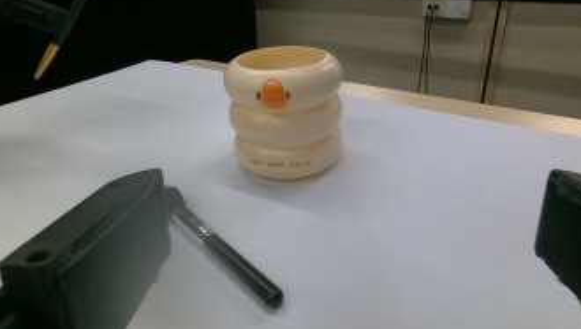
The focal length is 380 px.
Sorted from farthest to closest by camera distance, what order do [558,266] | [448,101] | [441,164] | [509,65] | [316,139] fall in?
1. [509,65]
2. [448,101]
3. [441,164]
4. [316,139]
5. [558,266]

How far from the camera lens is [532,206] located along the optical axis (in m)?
0.285

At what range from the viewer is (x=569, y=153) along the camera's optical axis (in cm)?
34.7

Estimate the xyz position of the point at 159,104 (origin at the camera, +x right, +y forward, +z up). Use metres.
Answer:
(-0.178, 0.533, 0.082)

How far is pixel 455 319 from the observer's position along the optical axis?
0.681ft

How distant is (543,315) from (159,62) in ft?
2.279

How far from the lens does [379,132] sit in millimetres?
411

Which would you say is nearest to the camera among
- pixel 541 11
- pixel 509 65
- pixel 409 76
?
pixel 541 11

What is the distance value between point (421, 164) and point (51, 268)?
0.334m

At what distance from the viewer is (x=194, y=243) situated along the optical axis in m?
0.281

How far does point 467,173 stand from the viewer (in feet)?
1.088

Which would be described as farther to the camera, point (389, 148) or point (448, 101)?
point (448, 101)

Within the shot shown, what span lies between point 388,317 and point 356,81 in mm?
1566

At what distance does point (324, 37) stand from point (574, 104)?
100.9 centimetres

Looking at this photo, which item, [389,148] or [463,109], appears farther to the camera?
[463,109]

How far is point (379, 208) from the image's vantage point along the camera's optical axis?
0.300 m

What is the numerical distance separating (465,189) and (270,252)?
0.172m

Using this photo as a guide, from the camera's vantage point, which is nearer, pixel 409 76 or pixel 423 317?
pixel 423 317

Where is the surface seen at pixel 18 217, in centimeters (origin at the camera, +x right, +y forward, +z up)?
(-22.1, 32.6, -4.3)

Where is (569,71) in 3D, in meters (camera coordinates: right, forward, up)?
(0.977, 1.258, 0.327)

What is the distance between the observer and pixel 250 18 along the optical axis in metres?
1.489

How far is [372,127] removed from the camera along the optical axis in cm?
42.4

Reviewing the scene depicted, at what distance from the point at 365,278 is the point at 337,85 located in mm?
158
